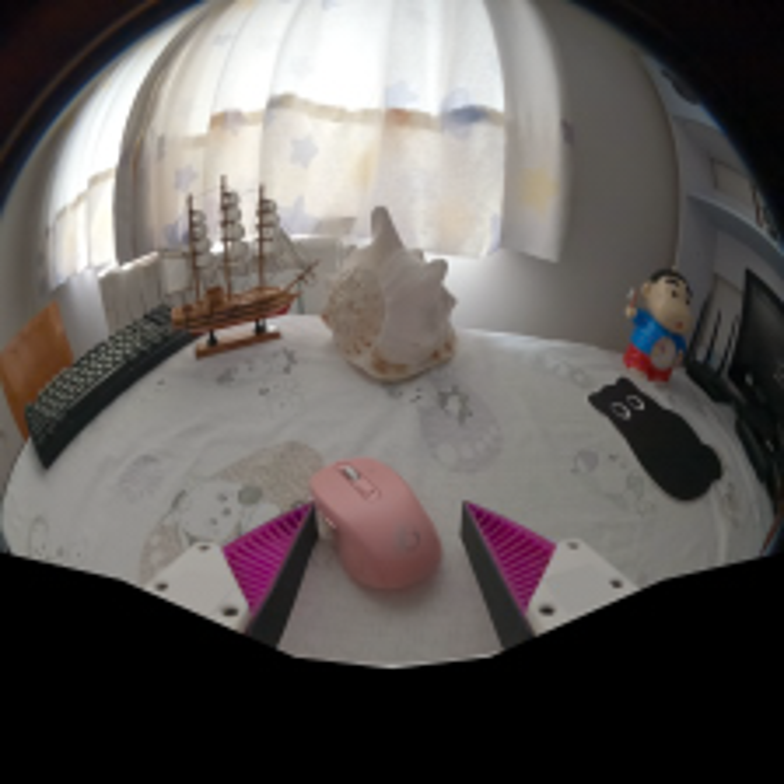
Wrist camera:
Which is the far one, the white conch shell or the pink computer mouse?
The white conch shell.
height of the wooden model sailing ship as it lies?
0.197 m.
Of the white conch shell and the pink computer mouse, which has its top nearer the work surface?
The pink computer mouse.
